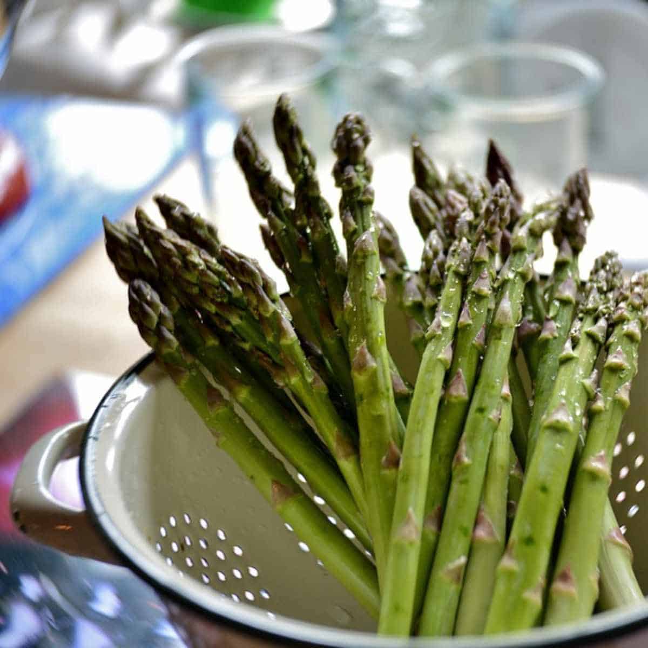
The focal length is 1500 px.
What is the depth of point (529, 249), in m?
0.516
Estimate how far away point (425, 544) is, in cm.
44.3
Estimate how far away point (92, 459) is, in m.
0.444
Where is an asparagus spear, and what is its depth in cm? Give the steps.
Location: (368, 333)
Opposite edges: (352, 113), (381, 580)
Span in the image = sqrt((381 - 352)**2 + (580 - 113)**2) = 468 px
Actual span ~ 15.0 cm
Depth = focal length * actual span / span in the image = 1500 * 15.0 / 468 = 48.1 cm
